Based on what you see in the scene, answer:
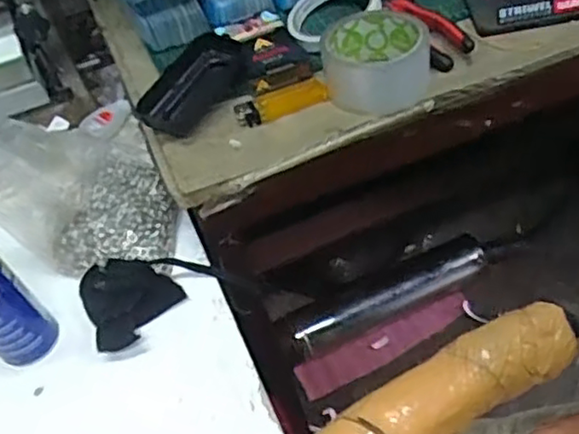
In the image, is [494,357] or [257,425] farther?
[257,425]

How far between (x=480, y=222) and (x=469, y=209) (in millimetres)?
67

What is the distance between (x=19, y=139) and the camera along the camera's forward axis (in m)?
0.573

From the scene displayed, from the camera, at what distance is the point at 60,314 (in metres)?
0.590

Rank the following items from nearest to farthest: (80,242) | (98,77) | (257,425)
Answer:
1. (257,425)
2. (80,242)
3. (98,77)

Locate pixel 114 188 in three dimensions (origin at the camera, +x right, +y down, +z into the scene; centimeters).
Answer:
(-16.1, -2.6, 62.0)

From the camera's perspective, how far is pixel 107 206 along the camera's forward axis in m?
0.612

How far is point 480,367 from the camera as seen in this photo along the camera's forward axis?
8.84 inches

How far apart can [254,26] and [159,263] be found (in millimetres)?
243

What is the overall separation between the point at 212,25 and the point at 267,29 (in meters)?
0.062

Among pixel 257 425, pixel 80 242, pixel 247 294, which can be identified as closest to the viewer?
pixel 257 425

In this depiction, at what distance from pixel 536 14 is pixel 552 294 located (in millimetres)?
921

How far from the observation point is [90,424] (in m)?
0.519

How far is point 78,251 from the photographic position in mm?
599

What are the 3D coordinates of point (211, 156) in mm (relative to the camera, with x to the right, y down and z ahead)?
(-64, -50, 554)

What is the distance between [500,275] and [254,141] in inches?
34.98

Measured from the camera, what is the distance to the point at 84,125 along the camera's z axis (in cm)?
72.3

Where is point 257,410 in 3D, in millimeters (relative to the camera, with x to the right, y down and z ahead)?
(-25, 151, 500)

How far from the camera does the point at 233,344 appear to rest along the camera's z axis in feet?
1.780

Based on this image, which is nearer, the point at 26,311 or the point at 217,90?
the point at 26,311

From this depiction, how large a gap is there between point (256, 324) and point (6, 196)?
0.701 m

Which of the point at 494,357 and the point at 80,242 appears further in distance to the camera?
the point at 80,242

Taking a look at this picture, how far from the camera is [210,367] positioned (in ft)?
1.747
